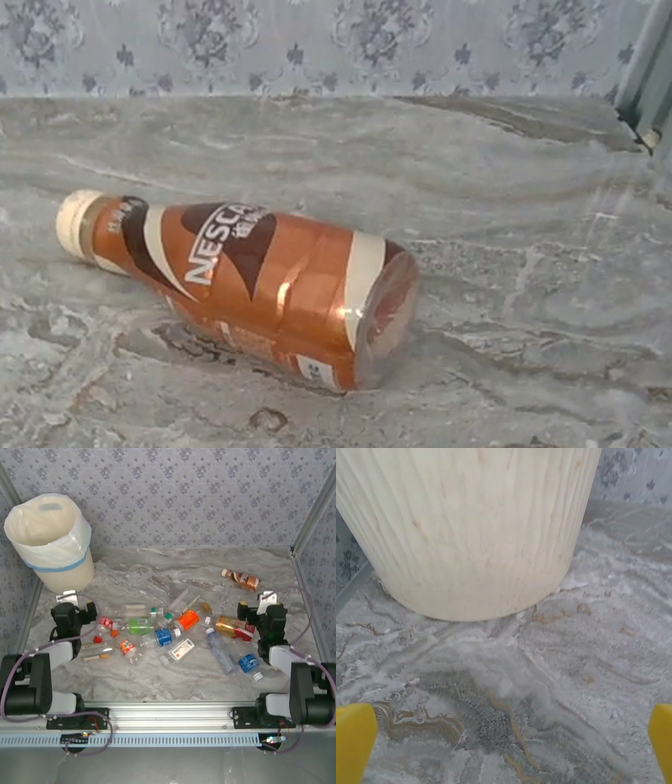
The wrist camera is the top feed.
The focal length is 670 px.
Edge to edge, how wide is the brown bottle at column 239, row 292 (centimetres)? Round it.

5 centimetres

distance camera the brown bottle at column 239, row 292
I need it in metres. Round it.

0.23 metres

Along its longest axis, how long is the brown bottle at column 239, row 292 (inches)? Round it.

6 inches

